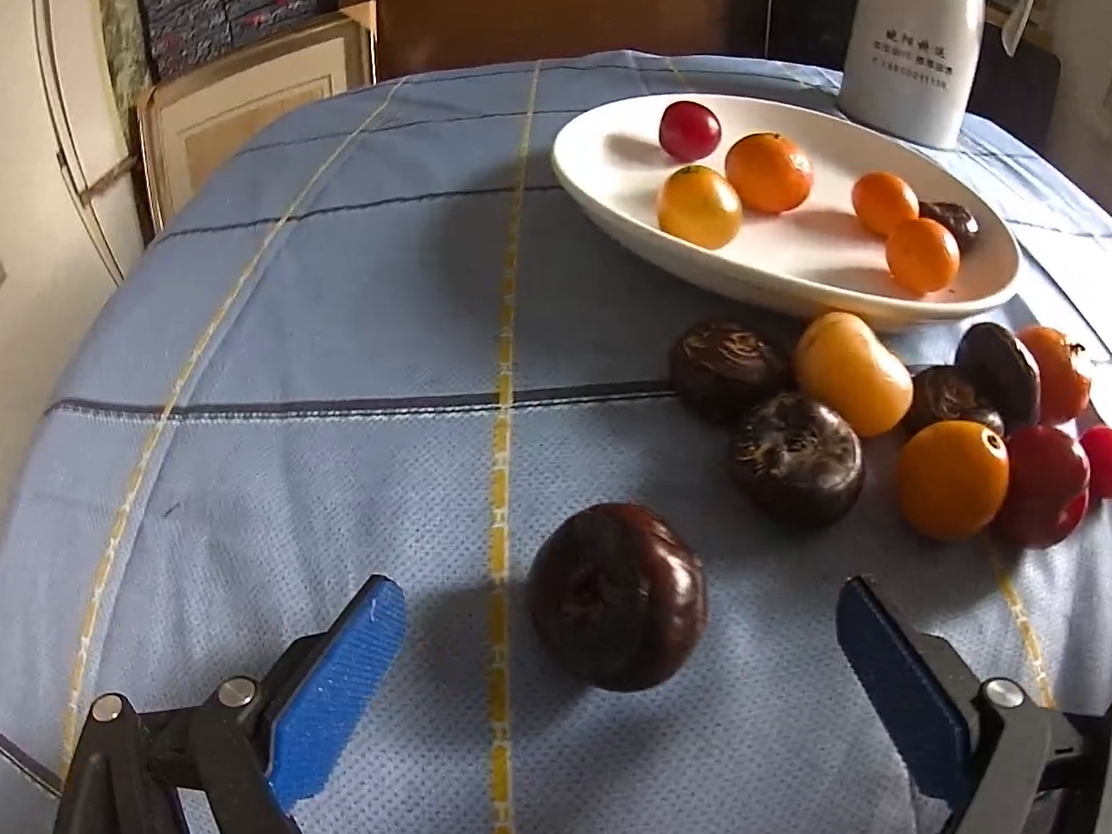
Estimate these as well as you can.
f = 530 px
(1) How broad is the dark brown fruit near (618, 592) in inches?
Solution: Best guess: 1.5 inches.
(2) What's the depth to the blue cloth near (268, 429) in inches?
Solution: 6.6 inches or so.
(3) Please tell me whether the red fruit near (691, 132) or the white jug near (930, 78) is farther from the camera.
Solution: I think the white jug.
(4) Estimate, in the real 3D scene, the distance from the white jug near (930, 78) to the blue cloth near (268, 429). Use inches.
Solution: Looks like 23.2 inches.
